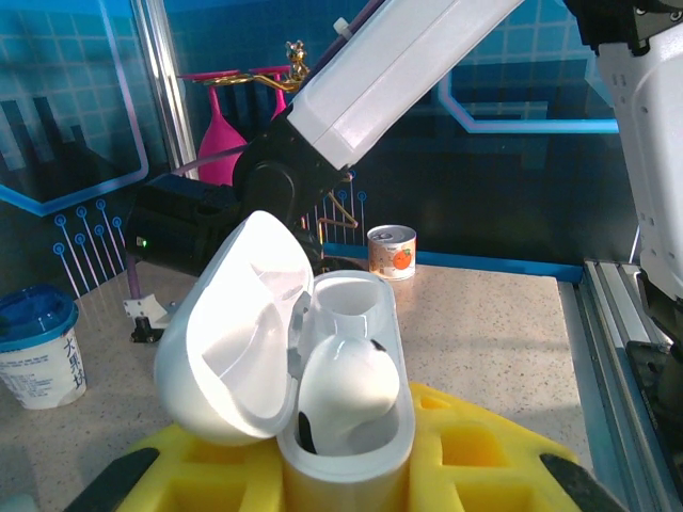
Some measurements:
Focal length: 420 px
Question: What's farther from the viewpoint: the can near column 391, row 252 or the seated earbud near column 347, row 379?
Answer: The can.

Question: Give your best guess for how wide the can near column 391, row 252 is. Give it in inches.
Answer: ~2.8 in.

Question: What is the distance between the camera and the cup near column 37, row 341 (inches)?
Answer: ~15.4 in.

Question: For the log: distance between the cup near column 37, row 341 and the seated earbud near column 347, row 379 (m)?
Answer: ~0.444 m.

